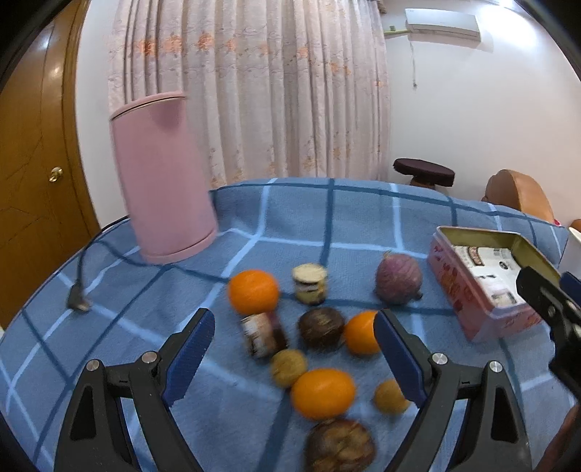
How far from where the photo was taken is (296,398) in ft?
0.374

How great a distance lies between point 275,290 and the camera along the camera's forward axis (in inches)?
7.84

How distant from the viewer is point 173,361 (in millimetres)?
66

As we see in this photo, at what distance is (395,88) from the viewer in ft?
5.847

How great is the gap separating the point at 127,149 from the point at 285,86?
1.194 metres

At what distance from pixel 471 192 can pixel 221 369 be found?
2676 millimetres

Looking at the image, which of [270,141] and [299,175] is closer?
[270,141]

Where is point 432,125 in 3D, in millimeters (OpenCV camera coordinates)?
(1483, -1331, 1757)

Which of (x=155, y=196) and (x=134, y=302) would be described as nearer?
(x=134, y=302)

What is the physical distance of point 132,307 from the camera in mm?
203

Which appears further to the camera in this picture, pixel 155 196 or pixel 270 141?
pixel 270 141

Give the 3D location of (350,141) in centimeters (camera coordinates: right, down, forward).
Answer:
(48.2, -91.0, 166.3)

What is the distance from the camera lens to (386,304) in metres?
0.206

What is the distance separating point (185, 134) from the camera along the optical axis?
0.779 feet

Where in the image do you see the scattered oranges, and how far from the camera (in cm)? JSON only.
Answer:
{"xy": [253, 292], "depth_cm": 18.8}

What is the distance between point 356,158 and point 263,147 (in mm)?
1054

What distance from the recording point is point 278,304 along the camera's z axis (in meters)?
0.215

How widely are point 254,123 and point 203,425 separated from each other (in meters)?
1.200
